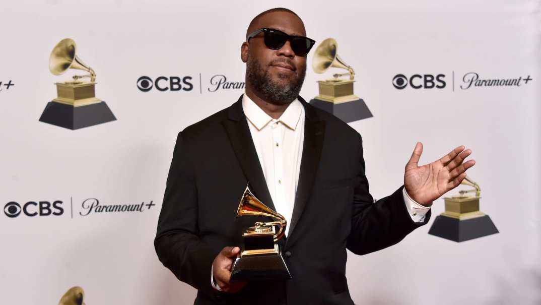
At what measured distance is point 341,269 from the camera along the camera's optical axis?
214cm

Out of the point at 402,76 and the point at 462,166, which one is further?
the point at 402,76

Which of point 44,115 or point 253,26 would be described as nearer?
point 253,26

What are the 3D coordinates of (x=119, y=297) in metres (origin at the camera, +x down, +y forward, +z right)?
(0.74, 3.21, -0.78)

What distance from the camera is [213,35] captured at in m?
3.27

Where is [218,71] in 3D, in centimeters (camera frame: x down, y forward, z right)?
(-42, 328, -27)

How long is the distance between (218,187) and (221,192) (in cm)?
2

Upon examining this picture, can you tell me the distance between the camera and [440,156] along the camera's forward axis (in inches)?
136

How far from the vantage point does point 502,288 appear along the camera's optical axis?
352 centimetres

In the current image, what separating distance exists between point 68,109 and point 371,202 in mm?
1707

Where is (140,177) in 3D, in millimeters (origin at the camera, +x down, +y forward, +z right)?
(129, 3205, -666)

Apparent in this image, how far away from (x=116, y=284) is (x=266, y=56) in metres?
1.61

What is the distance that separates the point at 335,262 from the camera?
2109 mm

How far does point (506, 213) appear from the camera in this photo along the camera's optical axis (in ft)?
11.5

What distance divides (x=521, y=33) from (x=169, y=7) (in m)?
1.95

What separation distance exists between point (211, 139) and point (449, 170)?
0.80 m

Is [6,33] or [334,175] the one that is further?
[6,33]

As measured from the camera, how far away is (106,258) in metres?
3.19

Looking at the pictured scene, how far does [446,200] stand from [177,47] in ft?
5.57

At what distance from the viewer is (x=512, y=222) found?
3.52m

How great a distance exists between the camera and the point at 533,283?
3.53m
